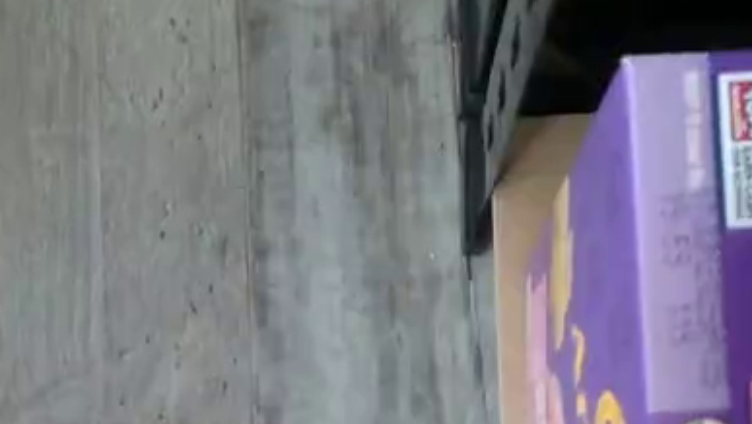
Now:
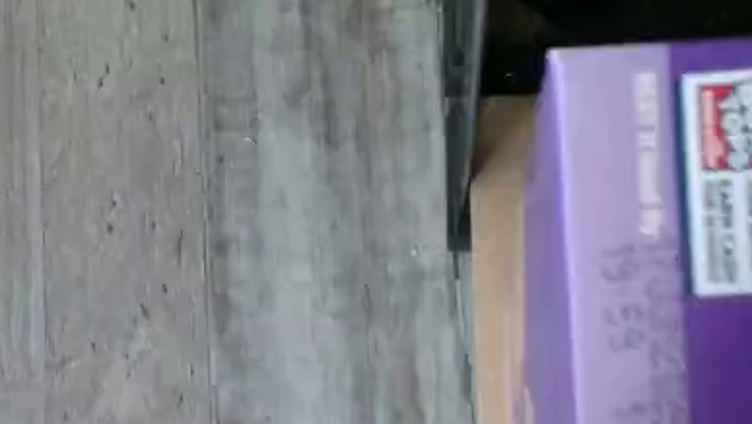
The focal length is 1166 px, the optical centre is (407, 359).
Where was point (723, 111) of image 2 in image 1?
[746, 100]
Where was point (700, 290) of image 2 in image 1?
[731, 224]
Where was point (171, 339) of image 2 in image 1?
[217, 332]
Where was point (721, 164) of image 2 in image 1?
[745, 136]
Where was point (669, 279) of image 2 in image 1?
[709, 216]
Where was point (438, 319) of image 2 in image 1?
[453, 315]
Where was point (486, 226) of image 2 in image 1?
[508, 225]
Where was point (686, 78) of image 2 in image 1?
[721, 77]
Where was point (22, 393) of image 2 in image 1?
[82, 380]
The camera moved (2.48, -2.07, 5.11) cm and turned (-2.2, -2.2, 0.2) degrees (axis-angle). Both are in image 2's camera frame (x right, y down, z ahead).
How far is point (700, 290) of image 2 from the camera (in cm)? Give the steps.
In image 1: (731, 224)
Lens distortion: small
Without the rotation = (731, 224) rotated by (2.2, 2.2, -0.2) degrees = (781, 175)
Shift in y = 175 - 290 = -115 px
Pixels from centre = 175 - 359 = -184 px
Depth = (focal length * move down - pixels from centre * move ahead) / shift = (1166 * (-2.07) - (-184) * 5.11) / (-115) = (-2413.62 - (-940.24)) / (-115) = -1473.38 / (-115) = 12.8 cm
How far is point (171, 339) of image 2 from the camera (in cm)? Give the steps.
In image 1: (217, 332)
Lens distortion: small
Without the rotation = (217, 332) rotated by (2.2, 2.2, -0.2) degrees = (262, 288)
Shift in x = 262 - 171 = 91 px
Pixels from centre = 262 - 407 = -145 px
Depth = (focal length * move right - pixels from centre * move ahead) / shift = (1166 * 2.48 - (-145) * 5.11) / 91 = (2891.68 - (-740.95)) / 91 = 3632.63 / 91 = 39.9 cm
